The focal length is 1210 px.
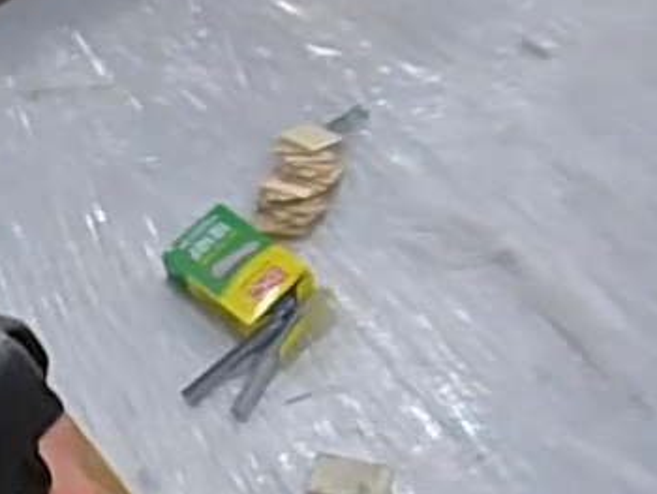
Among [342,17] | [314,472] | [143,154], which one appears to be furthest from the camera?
[342,17]

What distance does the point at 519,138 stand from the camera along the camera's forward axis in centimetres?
113.8

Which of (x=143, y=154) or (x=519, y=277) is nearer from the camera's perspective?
(x=519, y=277)

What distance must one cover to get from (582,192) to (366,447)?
327 millimetres

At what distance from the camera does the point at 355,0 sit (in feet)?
4.148

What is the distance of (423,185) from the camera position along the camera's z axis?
42.73 inches

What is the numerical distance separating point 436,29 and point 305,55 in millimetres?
137

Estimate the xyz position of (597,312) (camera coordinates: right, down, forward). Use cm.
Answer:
(22.1, 5.3, 99.9)

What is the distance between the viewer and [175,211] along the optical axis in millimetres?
1096

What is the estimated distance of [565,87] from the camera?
1151 mm

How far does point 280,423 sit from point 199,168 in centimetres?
28.6

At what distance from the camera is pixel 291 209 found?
1.063m

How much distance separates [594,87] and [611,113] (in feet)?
0.105

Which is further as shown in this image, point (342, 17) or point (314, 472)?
point (342, 17)

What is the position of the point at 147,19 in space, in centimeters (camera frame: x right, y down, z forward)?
(-18.9, -23.7, 124.4)

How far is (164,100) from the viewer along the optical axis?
3.872ft

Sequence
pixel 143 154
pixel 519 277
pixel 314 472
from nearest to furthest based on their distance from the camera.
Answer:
pixel 314 472 < pixel 519 277 < pixel 143 154

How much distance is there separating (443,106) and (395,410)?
336 millimetres

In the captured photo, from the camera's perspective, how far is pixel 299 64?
3.962ft

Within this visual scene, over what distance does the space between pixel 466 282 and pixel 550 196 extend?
0.131m

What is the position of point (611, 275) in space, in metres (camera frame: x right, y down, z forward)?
(0.240, 0.023, 1.036)

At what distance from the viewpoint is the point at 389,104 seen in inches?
45.37

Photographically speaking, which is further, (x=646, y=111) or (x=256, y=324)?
(x=646, y=111)
